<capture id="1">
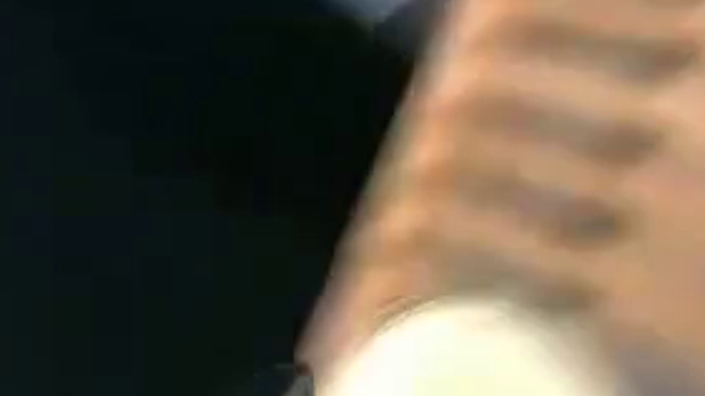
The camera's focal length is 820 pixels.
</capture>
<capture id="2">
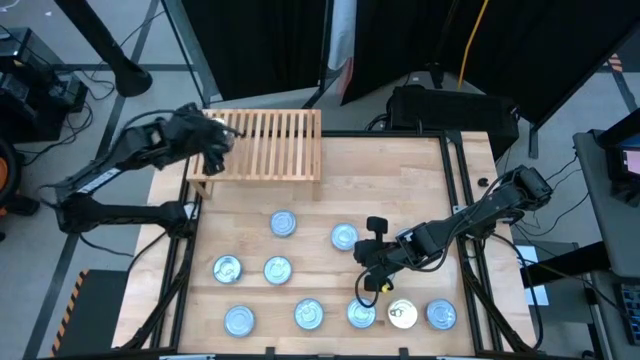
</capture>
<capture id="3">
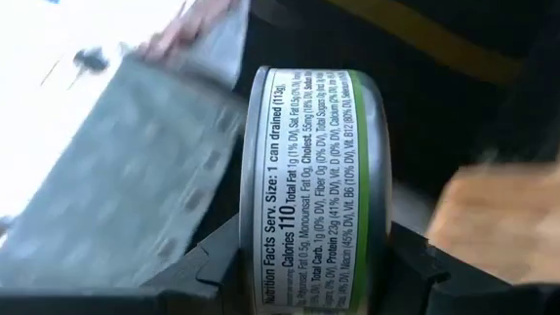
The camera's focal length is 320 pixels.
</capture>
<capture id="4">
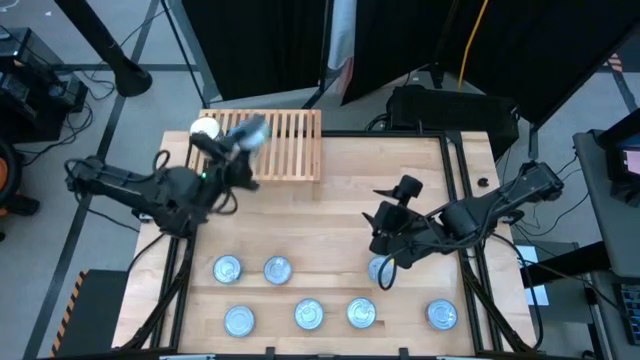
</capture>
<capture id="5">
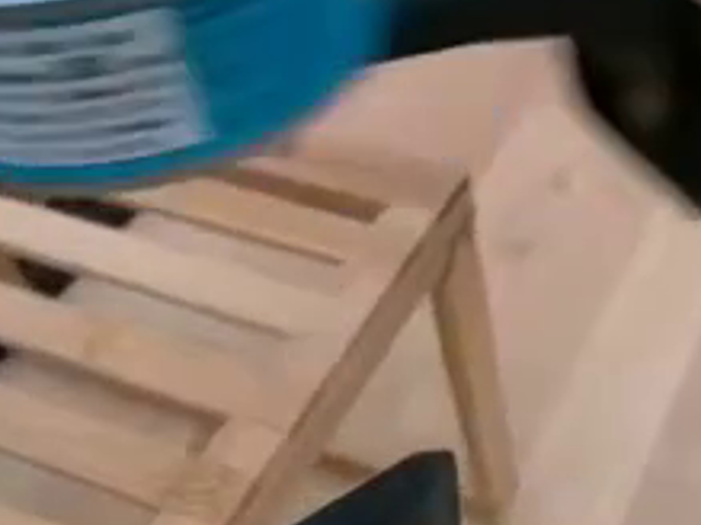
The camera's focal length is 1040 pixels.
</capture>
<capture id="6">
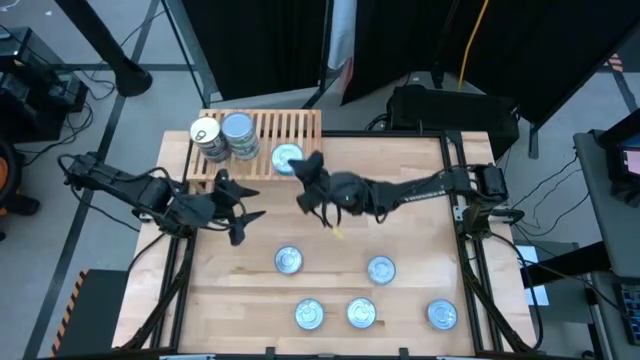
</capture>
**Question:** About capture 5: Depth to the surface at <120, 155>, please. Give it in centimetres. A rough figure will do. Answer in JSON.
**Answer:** {"result_cm": 18}

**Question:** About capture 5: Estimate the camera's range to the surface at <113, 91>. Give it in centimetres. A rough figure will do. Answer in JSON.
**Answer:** {"result_cm": 17}

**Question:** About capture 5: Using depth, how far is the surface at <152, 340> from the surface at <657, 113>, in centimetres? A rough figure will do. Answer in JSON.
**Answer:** {"result_cm": 14}

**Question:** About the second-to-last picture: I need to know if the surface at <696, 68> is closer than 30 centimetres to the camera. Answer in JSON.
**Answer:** {"result": true}

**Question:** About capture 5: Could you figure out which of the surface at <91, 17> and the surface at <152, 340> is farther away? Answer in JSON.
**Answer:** {"result": "surface at <152, 340>"}

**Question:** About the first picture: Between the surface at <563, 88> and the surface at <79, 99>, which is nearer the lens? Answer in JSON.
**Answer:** {"result": "surface at <563, 88>"}

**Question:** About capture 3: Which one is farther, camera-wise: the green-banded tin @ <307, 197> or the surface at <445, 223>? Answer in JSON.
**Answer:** {"result": "surface at <445, 223>"}

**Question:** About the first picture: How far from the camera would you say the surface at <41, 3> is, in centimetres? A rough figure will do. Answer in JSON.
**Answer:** {"result_cm": 106}

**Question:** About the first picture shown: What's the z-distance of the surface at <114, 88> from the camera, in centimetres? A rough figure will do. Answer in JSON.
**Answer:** {"result_cm": 113}

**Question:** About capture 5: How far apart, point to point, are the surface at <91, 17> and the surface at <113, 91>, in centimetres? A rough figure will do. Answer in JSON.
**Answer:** {"result_cm": 1}

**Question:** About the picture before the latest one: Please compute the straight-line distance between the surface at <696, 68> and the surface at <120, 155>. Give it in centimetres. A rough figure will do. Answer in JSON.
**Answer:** {"result_cm": 11}

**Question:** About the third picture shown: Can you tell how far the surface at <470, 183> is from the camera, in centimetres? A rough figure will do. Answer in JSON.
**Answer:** {"result_cm": 39}

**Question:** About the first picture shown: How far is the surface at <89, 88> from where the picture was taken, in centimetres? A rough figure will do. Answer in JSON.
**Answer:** {"result_cm": 111}

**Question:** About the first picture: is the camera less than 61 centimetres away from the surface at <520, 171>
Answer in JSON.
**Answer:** {"result": true}

